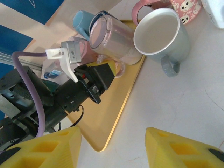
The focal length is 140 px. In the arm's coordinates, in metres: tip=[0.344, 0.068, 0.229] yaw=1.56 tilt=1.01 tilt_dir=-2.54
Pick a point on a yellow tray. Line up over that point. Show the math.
Yellow tray: pixel (118, 115)
Going straight down, the gripper lands at: (192, 129)
Offset right in the image: about -0.166 m
Offset up in the image: about 0.033 m
Image right, in the arm's axes = (cos(yaw), sin(yaw)) = (cos(1.56), sin(1.56)) = (0.011, 1.000)
Image up, in the arm's axes = (-sin(yaw), cos(yaw)) = (-1.000, 0.011)
Move = offset right * image right + offset up * image up = -0.166 * (0.011, 1.000) + 0.033 * (-1.000, 0.011) = (-0.035, -0.166) m
Goal = tip + move = (0.344, 0.068) + (-0.035, -0.166) = (0.309, -0.098) m
Length of the move = sqrt((-0.035)^2 + (-0.166)^2) = 0.170 m
Lined up before moving (within 0.02 m)? 0.170 >= 0.02, so no
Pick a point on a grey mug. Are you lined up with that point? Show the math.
Grey mug: pixel (161, 38)
Going straight down, the gripper lands at: (192, 129)
Offset right in the image: about -0.005 m
Offset up in the image: about 0.146 m
Image right, in the arm's axes = (cos(yaw), sin(yaw)) = (cos(1.56), sin(1.56)) = (0.011, 1.000)
Image up, in the arm's axes = (-sin(yaw), cos(yaw)) = (-1.000, 0.011)
Move = offset right * image right + offset up * image up = -0.005 * (0.011, 1.000) + 0.146 * (-1.000, 0.011) = (-0.146, -0.003) m
Goal = tip + move = (0.344, 0.068) + (-0.146, -0.003) = (0.198, 0.065) m
Length of the move = sqrt((-0.146)^2 + (-0.003)^2) = 0.146 m
Lined up (within 0.02 m)? 0.146 >= 0.02, so no
